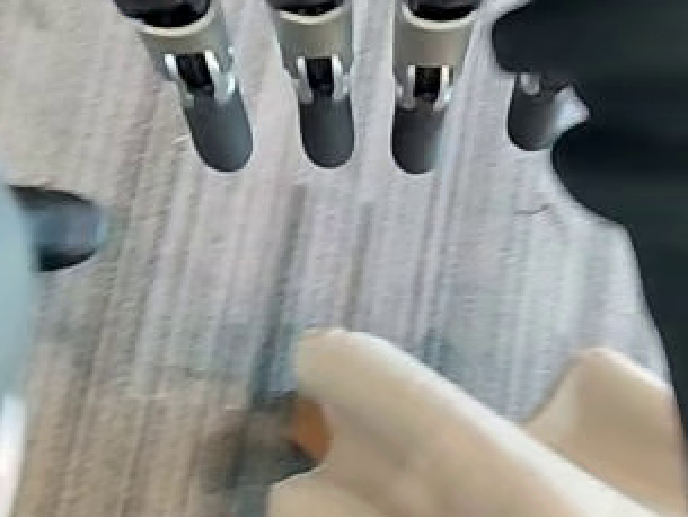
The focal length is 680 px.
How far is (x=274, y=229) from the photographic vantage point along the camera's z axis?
61.3 cm

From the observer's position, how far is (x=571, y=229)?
2.343 ft

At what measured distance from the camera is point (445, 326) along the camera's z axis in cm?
66.6

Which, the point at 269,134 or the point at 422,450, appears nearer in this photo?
the point at 422,450

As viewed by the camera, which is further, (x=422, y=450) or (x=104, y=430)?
(x=104, y=430)

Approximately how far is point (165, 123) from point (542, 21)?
21.91 inches

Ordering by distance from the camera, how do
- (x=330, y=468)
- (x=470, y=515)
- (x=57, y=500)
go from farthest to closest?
(x=57, y=500), (x=330, y=468), (x=470, y=515)

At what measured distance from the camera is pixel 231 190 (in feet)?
1.97

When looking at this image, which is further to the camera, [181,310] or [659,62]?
[181,310]

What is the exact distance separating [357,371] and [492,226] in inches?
11.90

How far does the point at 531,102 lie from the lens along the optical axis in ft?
0.55

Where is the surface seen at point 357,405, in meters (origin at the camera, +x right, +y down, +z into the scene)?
(0.008, 0.089, 0.427)

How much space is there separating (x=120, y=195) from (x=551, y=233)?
0.42 metres

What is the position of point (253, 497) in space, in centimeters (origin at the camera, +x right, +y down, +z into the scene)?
(-7.7, 20.3, 60.1)

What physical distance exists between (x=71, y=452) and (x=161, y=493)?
0.261 ft

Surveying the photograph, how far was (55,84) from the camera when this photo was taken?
55.8 cm

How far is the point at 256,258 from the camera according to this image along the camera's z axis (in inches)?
23.89

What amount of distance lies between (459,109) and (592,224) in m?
0.19

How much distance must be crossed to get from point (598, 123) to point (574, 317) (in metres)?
0.68

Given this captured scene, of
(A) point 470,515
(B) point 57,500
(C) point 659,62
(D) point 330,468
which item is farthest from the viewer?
(B) point 57,500

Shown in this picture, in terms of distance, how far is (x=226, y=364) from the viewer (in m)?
0.60

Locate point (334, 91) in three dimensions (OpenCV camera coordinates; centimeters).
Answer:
(-0.2, -4.3, 17.1)

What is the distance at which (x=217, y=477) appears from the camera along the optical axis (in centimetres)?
59.2
